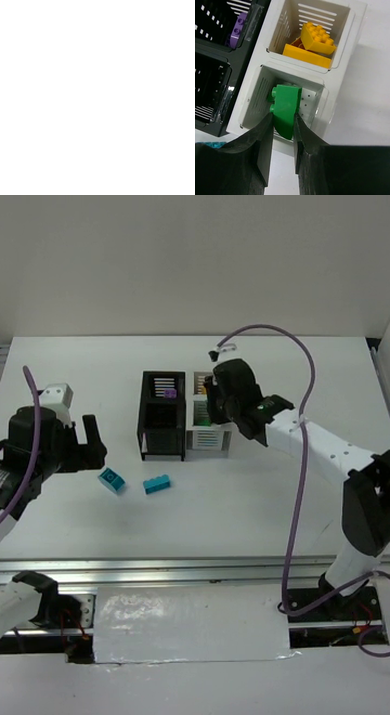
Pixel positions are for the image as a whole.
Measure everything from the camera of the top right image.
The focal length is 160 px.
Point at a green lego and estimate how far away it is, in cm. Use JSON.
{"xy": [287, 106], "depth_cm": 14.0}
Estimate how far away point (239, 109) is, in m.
0.182
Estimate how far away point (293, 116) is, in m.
0.135
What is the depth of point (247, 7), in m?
0.234
